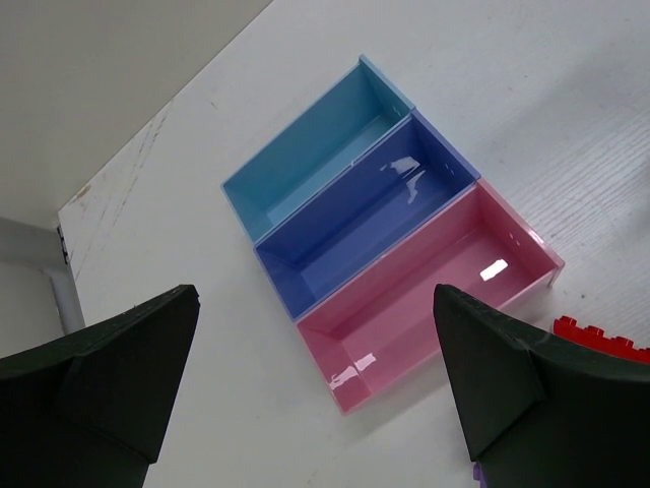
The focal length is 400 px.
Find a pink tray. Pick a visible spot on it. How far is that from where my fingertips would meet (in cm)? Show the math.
Where the fingertips would meet: at (312, 293), depth: about 14.9 cm
Pink tray: at (371, 332), depth: about 33.4 cm
Forward = object depth - fingertip depth = 33.4 - 14.9 = 18.5 cm
Right of the fingertips: about 4.2 cm
Down from the fingertips: about 5.4 cm
Distance = sqrt(forward^2 + right^2 + down^2) = sqrt(18.5^2 + 4.2^2 + 5.4^2) = 19.7 cm
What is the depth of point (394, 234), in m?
0.347
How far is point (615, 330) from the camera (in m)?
0.267
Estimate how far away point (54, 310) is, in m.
0.615
